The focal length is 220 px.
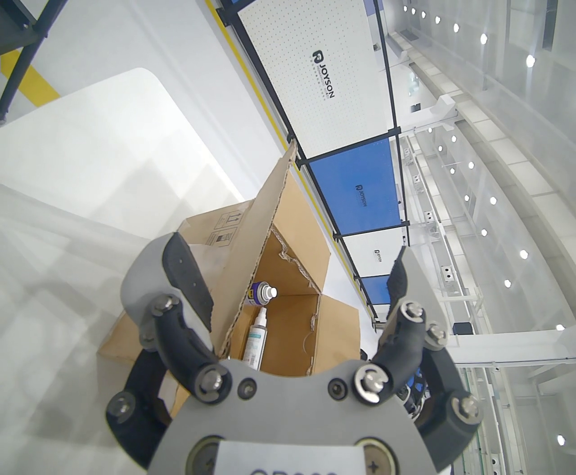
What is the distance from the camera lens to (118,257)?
0.29 meters

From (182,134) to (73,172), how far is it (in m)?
0.21

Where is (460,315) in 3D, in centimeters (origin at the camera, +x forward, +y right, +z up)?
(533.0, 428.6, -200.5)

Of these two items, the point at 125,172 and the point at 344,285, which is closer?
the point at 125,172

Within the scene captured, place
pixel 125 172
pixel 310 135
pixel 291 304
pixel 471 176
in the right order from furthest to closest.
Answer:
pixel 471 176 → pixel 310 135 → pixel 291 304 → pixel 125 172

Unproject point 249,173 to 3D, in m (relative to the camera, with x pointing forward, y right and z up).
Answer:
(1.709, -0.346, 0.512)

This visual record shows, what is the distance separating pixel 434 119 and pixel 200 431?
7365 mm

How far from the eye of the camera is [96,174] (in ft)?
0.92

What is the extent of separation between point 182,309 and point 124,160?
0.35 m

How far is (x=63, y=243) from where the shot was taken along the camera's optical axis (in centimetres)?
23.9

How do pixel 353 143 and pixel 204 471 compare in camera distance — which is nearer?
pixel 204 471

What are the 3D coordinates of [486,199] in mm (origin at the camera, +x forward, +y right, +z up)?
(5267, 4956, 971)

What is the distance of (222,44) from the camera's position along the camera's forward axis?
159.6 cm

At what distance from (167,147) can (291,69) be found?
2.04 metres

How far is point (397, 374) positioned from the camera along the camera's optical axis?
61 millimetres

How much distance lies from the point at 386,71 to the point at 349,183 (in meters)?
1.22

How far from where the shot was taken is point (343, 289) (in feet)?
12.25

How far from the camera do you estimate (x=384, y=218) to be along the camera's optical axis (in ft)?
10.44

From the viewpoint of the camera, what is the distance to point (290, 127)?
7.599ft

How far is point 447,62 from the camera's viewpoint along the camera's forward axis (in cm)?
592.2

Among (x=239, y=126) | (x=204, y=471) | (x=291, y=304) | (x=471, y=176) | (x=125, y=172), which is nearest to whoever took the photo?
(x=204, y=471)

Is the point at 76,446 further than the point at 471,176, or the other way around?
the point at 471,176

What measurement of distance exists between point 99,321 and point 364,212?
3.19 metres
